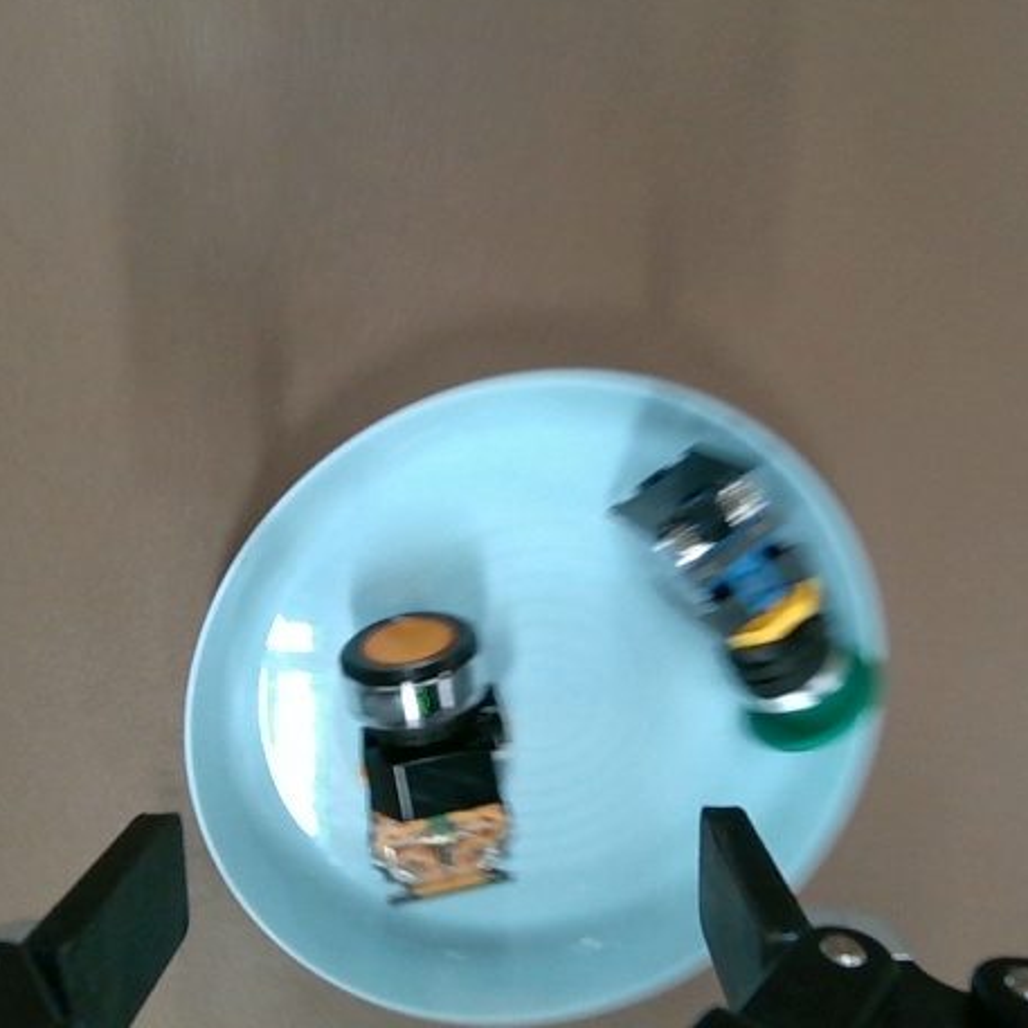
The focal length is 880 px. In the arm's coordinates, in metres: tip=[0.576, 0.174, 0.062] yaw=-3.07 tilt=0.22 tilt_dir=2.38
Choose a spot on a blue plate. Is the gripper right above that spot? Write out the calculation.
Blue plate: pixel (462, 509)
Spot straight below the gripper: (430, 719)
Error right in the picture: about 0.012 m
Error up in the picture: about 0.042 m
Picture right, in the arm's axes = (cos(yaw), sin(yaw)) = (cos(-3.07), sin(-3.07)) = (-0.997, -0.072)
Picture up, in the arm's axes = (-sin(yaw), cos(yaw)) = (0.072, -0.997)
Move = error right * picture right + error up * picture up = 0.012 * (-0.997, -0.072) + 0.042 * (0.072, -0.997) = (-0.009, -0.043) m
Target = tip + move = (0.576, 0.174) + (-0.009, -0.043) = (0.567, 0.131) m
Length of the move = sqrt((-0.009)^2 + (-0.043)^2) = 0.044 m
Lined up (within 0.02 m)? 0.044 >= 0.02, so no
